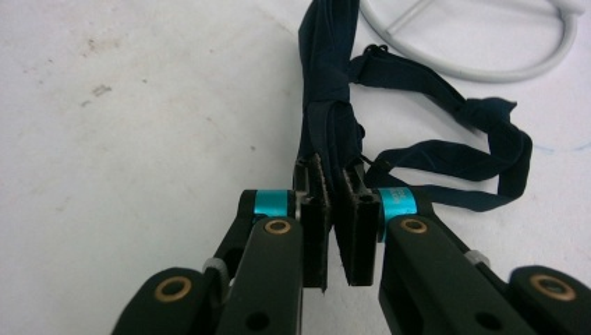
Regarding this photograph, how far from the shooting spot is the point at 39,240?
119mm

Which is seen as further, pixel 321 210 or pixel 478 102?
pixel 478 102

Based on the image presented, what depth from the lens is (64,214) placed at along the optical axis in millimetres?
124

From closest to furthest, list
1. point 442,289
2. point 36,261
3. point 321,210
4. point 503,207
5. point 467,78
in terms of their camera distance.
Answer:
point 442,289
point 321,210
point 36,261
point 503,207
point 467,78

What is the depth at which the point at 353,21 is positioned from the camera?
130 mm

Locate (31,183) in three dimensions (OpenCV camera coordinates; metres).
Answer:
(-0.113, 0.007, 0.129)

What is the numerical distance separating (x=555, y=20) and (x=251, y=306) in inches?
10.00

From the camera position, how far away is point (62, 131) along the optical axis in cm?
14.0

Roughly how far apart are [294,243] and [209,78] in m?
0.121

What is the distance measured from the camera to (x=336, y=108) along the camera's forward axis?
11.5cm

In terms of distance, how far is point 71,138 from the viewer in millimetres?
139

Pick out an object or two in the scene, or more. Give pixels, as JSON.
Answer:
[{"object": "bow tie", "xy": [328, 117]}]

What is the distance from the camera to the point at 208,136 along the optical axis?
5.64 inches

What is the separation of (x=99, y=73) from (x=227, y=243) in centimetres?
13.6

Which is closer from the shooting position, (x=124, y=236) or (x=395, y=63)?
(x=124, y=236)

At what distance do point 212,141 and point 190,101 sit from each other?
27mm

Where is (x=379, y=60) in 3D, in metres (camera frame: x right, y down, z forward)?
(0.039, -0.049, 0.140)

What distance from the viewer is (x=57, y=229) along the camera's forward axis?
0.399 feet
